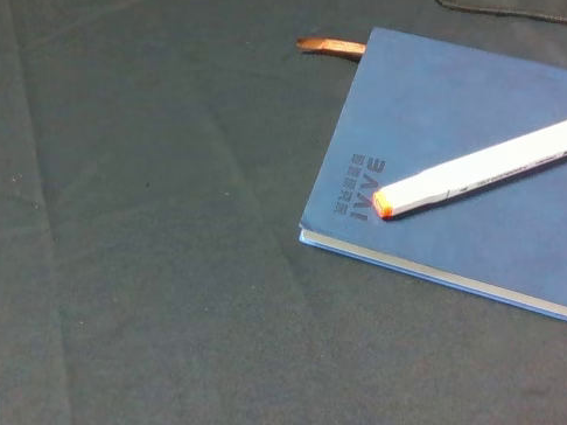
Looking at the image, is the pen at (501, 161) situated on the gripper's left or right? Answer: Right
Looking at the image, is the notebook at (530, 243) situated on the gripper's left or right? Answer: Right
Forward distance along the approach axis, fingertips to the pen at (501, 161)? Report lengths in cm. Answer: 25.8 centimeters
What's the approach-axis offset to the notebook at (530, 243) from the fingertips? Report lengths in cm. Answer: 23.0 centimeters
